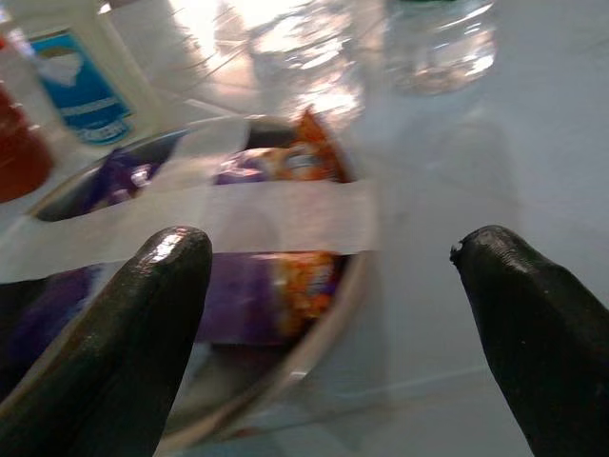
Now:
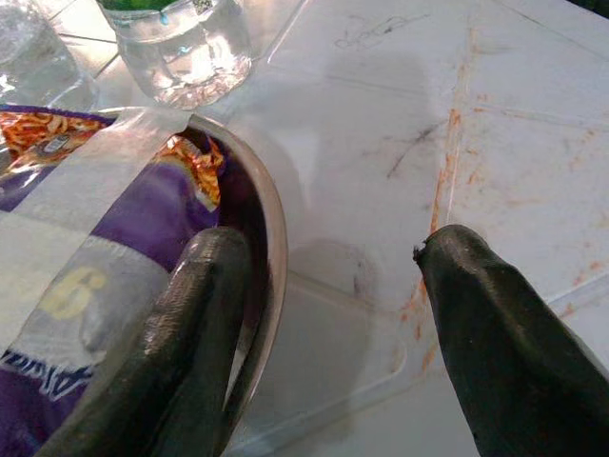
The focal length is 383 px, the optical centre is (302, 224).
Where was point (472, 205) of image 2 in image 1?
out of view
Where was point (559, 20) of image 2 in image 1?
out of view
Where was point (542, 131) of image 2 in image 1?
out of view
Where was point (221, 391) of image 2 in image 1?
on the gripper
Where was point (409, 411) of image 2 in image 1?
out of view
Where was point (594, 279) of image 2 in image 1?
out of view
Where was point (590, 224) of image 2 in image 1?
out of view
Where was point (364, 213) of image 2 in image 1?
out of view
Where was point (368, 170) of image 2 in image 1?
out of view
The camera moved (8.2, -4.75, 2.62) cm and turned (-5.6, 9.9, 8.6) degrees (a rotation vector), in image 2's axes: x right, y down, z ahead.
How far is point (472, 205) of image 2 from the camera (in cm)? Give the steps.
Match in image 1: out of view, so can't triangulate
Depth by eye ≈ 14.4 cm
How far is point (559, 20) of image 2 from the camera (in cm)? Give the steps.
Match in image 1: out of view, so can't triangulate
Depth by eye ≈ 19.7 cm
